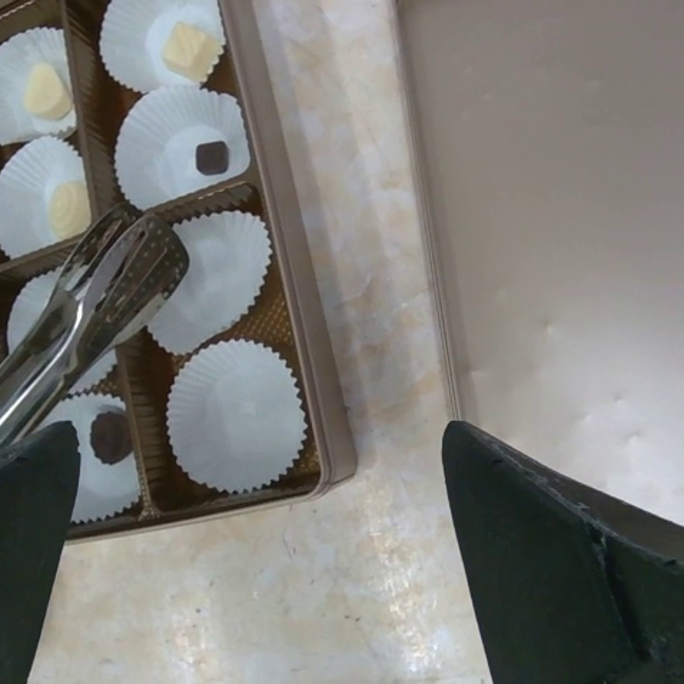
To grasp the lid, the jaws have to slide right.
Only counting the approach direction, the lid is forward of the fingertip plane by nineteen centimetres.
